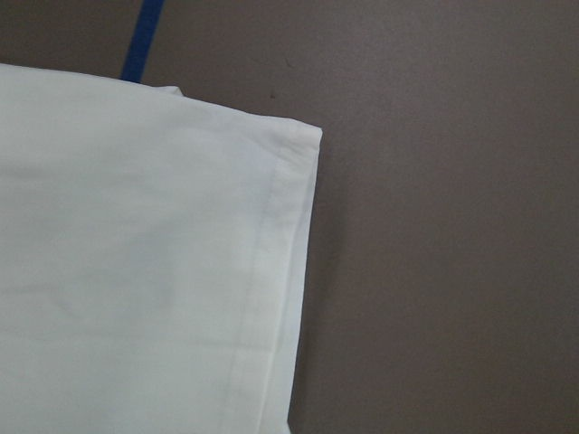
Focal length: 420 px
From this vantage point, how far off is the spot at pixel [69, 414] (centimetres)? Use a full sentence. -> Measured from the camera, the spot at pixel [69, 414] is 18.8 cm away.
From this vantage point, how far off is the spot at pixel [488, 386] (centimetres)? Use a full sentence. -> The spot at pixel [488, 386] sits 23.9 cm from the camera.
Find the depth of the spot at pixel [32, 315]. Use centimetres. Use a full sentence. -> Relative to the camera, the spot at pixel [32, 315] sits at a depth of 19.1 cm.
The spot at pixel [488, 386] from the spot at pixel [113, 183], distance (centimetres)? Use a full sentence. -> The actual distance between the spot at pixel [488, 386] and the spot at pixel [113, 183] is close to 23.2 cm.
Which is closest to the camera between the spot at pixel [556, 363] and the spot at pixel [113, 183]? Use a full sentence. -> Between the spot at pixel [556, 363] and the spot at pixel [113, 183], the one that comes first in depth is the spot at pixel [113, 183].
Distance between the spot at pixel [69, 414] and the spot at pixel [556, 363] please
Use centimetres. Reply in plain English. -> Straight-line distance, the spot at pixel [69, 414] to the spot at pixel [556, 363]: 26.7 cm.
